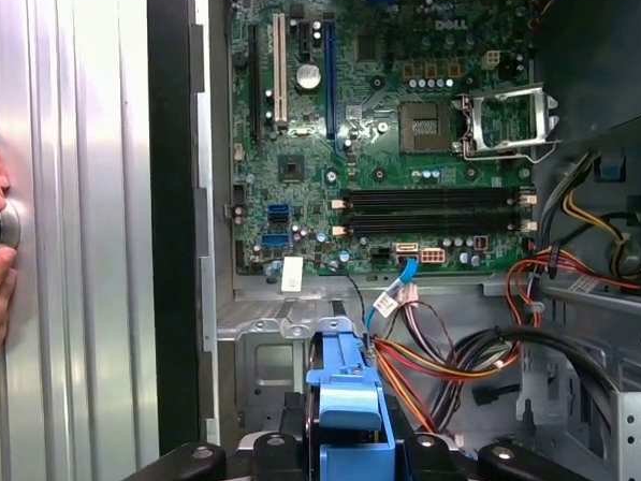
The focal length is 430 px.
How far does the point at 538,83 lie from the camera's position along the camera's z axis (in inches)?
12.63

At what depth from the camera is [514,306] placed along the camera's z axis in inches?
13.14

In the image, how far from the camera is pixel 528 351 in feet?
0.99

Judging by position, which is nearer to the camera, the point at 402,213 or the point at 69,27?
the point at 402,213

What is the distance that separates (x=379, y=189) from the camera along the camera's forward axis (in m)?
0.35

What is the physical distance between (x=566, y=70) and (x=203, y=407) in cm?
32.8

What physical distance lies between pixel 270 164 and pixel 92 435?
284 mm

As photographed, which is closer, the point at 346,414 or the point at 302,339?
the point at 346,414

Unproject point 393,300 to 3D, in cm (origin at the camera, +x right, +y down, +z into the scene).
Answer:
(5.1, 4.2, 29.7)

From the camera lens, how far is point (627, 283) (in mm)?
322

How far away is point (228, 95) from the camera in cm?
34.7

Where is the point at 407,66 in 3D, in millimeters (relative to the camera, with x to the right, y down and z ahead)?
(70, -139, 340)

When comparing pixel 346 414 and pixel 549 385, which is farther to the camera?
pixel 549 385

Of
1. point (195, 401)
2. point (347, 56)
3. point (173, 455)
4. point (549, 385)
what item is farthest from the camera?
point (347, 56)

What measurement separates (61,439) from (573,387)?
1.452ft

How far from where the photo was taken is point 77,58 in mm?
366

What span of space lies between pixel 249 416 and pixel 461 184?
26.3 centimetres

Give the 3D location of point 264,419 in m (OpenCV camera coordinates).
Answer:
(-0.048, 0.153, 0.359)

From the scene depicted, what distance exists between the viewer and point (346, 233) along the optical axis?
1.094 feet

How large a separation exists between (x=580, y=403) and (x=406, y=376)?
0.14 m

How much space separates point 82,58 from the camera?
36.6cm

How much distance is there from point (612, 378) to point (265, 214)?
0.26 m

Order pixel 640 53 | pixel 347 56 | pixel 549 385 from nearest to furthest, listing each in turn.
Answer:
1. pixel 640 53
2. pixel 549 385
3. pixel 347 56
